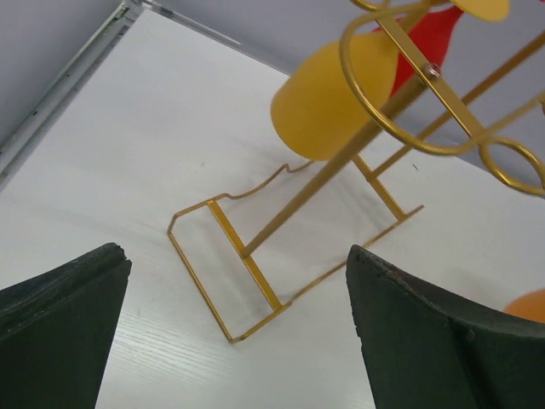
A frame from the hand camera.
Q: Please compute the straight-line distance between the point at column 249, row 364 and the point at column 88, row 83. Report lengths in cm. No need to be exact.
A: 43
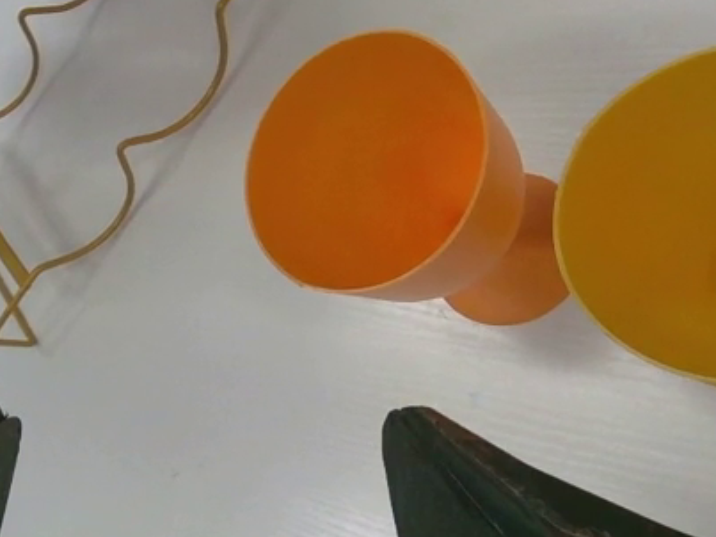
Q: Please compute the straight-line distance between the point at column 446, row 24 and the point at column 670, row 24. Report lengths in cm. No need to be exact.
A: 10
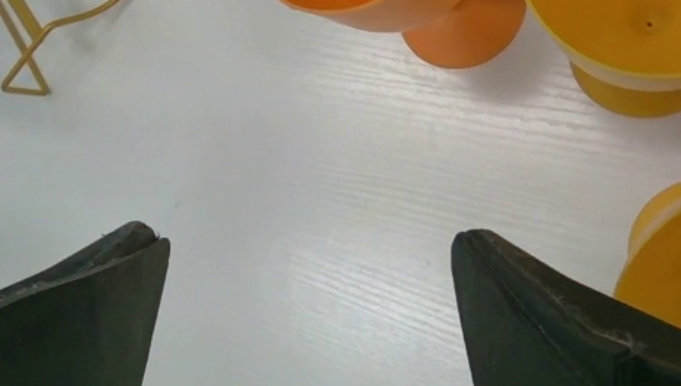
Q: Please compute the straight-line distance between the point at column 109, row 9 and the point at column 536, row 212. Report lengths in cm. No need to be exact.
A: 34
